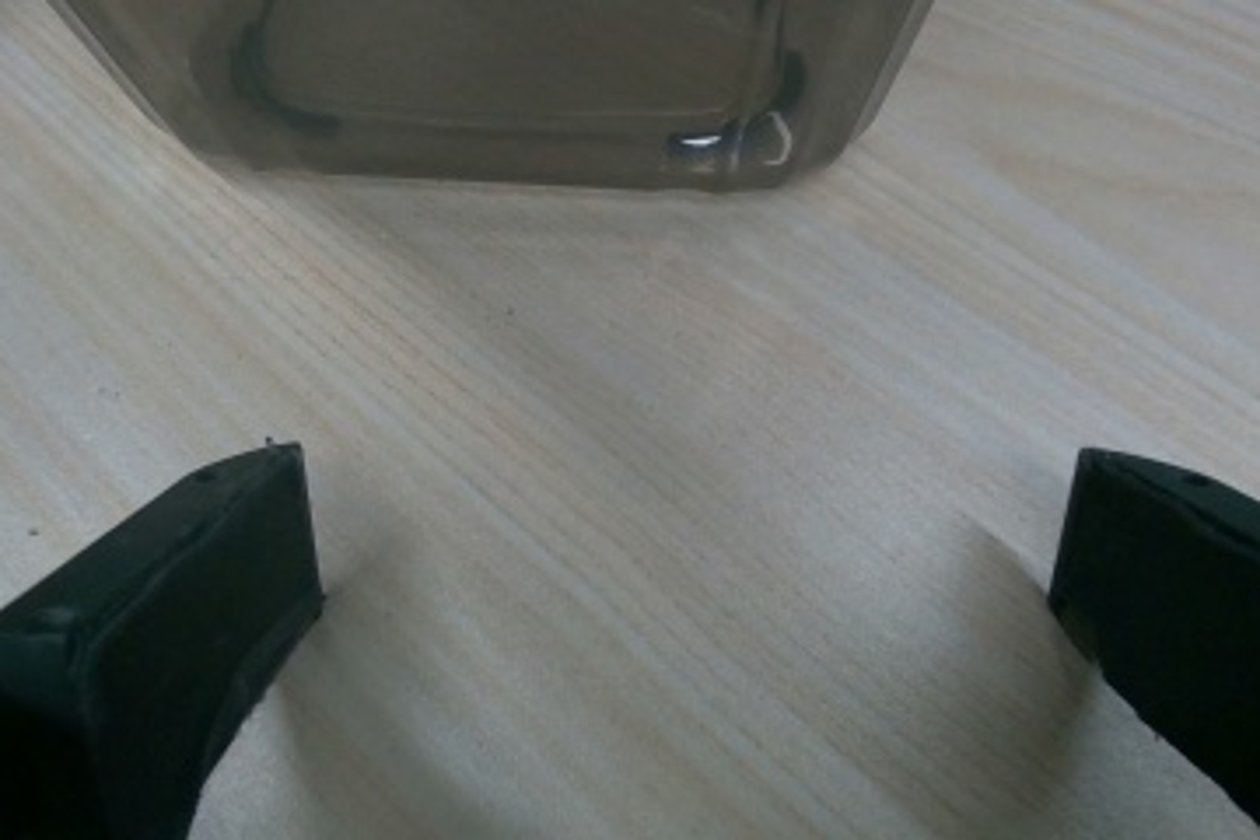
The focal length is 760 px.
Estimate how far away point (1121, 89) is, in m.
0.140
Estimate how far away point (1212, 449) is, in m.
0.108
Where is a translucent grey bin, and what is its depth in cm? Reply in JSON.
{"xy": [701, 96], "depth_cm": 13.8}
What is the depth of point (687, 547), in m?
0.101
